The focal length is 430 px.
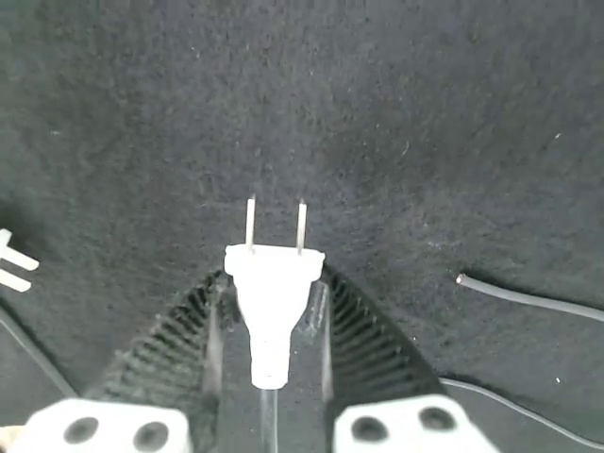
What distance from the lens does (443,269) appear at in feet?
0.591

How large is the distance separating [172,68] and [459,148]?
0.102 m

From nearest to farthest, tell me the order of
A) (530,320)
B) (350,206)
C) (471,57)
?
1. (471,57)
2. (350,206)
3. (530,320)

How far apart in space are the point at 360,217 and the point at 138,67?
95 millimetres

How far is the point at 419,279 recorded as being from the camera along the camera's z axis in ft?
0.601

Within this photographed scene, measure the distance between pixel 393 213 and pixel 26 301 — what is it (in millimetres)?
168

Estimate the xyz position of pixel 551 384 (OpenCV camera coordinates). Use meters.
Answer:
(0.128, 0.083, 0.215)

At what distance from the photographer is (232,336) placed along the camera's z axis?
20.3cm

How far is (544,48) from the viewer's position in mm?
135

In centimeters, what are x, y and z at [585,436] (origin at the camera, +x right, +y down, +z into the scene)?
(16.0, 12.0, 23.6)

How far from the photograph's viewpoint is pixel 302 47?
0.449ft

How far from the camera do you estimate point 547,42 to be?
0.440 feet

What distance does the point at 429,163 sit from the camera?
6.14 inches

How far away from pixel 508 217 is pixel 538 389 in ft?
0.355

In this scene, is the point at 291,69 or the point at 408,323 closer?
the point at 291,69

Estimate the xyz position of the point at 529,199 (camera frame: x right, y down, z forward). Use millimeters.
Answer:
(88, -8, 162)

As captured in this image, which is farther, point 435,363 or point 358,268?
point 435,363

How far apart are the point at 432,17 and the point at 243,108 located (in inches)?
2.61

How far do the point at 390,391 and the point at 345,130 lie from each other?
0.304 feet

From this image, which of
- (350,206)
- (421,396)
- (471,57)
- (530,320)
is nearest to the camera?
(421,396)

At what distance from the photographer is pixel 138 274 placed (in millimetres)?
186

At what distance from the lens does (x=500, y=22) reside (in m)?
0.131
